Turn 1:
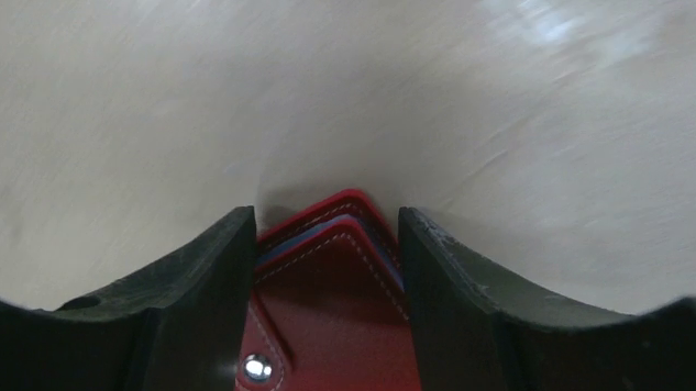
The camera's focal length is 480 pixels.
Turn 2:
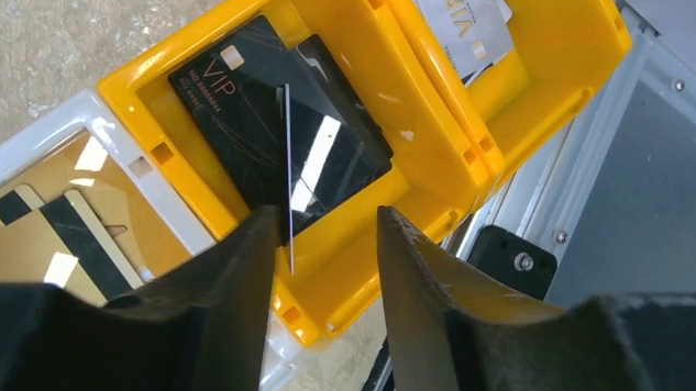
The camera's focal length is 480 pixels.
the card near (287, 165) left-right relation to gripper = left
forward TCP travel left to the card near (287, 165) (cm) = 9
